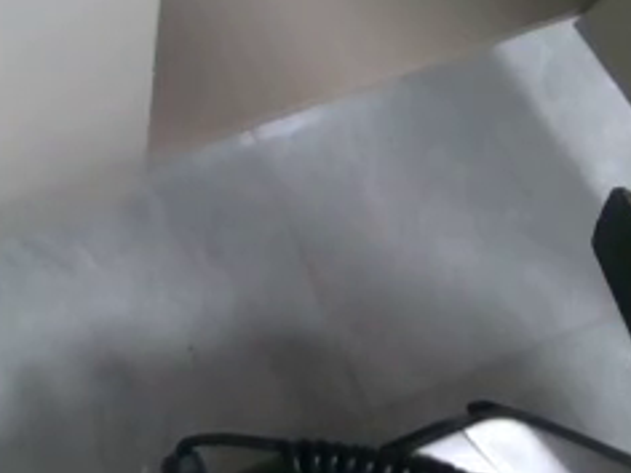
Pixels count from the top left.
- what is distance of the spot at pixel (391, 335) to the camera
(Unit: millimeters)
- I'd say 750 mm.
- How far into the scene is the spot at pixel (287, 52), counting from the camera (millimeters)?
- I'd estimate 666 mm.
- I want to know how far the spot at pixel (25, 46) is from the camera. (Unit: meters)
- About 0.347 m.
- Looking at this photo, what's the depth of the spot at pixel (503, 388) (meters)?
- It's about 0.764 m away.
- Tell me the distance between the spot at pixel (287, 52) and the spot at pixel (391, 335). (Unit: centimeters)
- It comes to 25.3 cm.
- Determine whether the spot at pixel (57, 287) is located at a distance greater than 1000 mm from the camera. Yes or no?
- no
